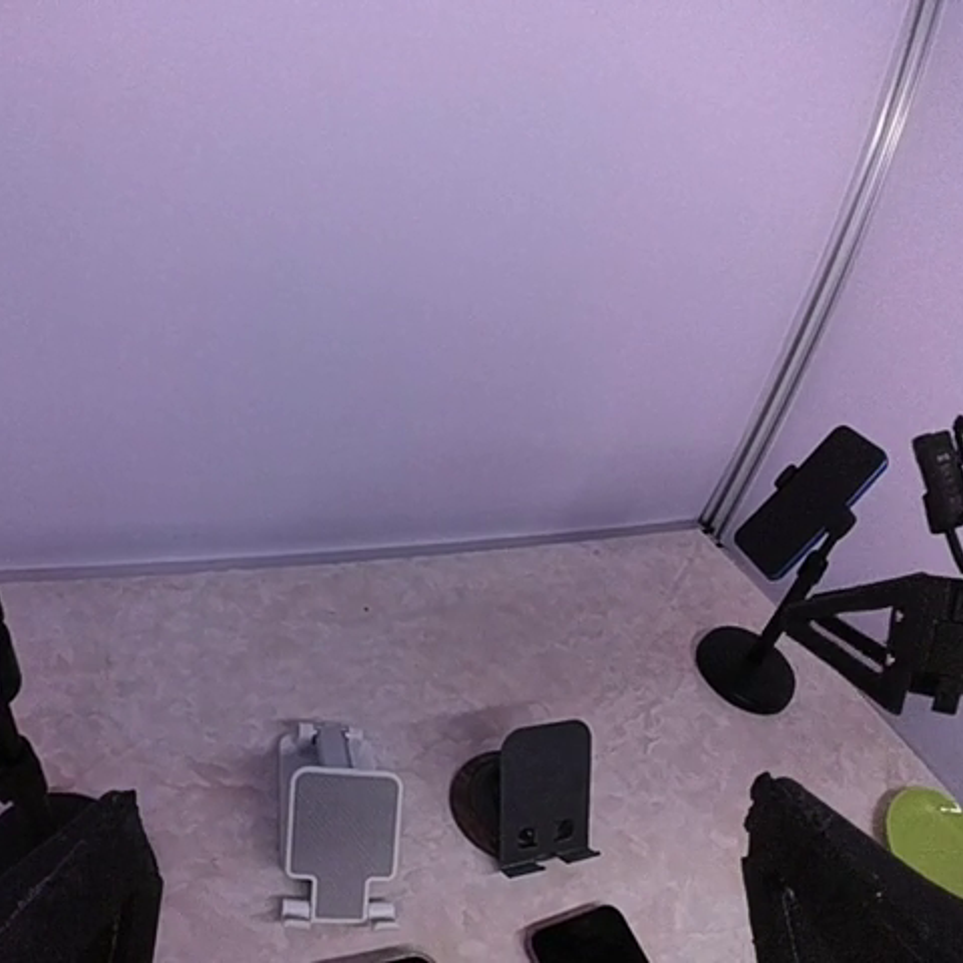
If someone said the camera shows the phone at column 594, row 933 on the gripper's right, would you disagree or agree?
agree
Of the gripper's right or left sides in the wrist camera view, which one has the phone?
right
